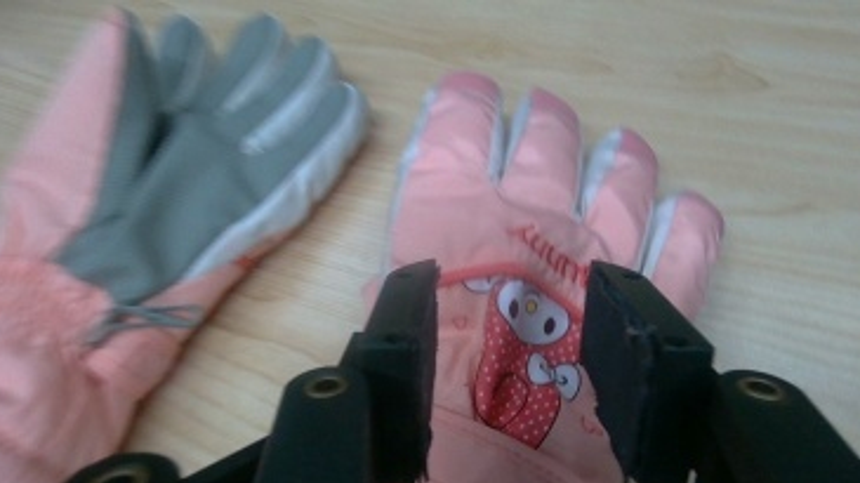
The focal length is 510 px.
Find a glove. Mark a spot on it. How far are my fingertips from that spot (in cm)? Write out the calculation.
Where the fingertips would meet: pixel (501, 312), depth ≈ 11.2 cm
Glove: pixel (180, 161), depth ≈ 19.1 cm
Ahead = object depth - fingertip depth = 19.1 - 11.2 = 7.9 cm
Right of the fingertips ≈ -11.4 cm
Down from the fingertips ≈ -5.2 cm
Distance = √(ahead² + right² + down²) = √(7.9² + (-11.4)² + (-5.2)²) = 14.8 cm
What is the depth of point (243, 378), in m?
0.18
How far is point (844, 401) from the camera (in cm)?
15.7
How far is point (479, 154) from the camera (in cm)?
18.2
